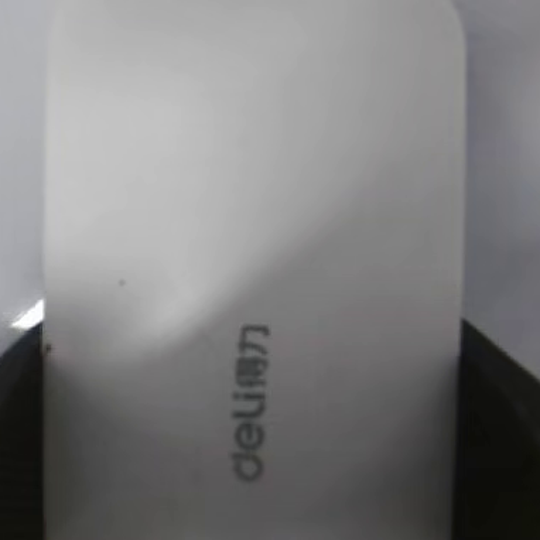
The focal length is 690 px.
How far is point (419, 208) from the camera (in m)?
0.10
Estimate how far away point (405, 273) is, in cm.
10.4
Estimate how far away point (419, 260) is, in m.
0.10
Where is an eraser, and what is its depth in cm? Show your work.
Location: (250, 259)
Edge pixels: (45, 264), (462, 270)
Size in pixels = √((462 - 45)² + (270 - 264)²) = 417 px
Actual size ≈ 6.2 cm
Depth = focal length · actual size / size in pixels = 690 · 6.2 / 417 = 10.3 cm
